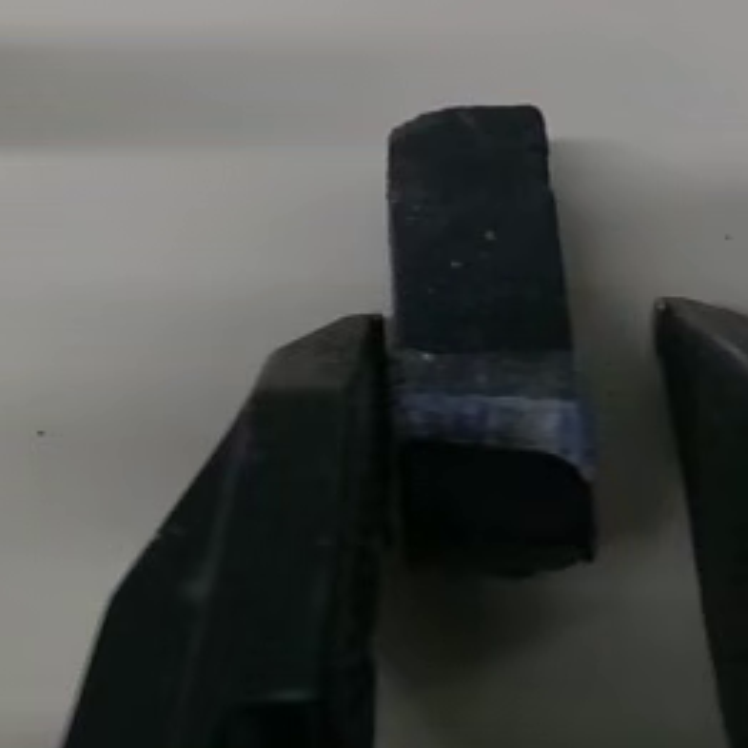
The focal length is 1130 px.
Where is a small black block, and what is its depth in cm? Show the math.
Pixel: (475, 226)
Endpoints: (462, 106), (503, 575)
Size in pixels = √((503 − 462)² + (575 − 106)²) = 471 px
Actual size ≈ 4.0 cm
Distance from the camera = focal length × actual size ÷ size in pixels = 1130 × 4.0 ÷ 471 = 9.6 cm
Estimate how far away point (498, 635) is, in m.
0.097
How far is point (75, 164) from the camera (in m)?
0.124
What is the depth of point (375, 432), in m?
0.084
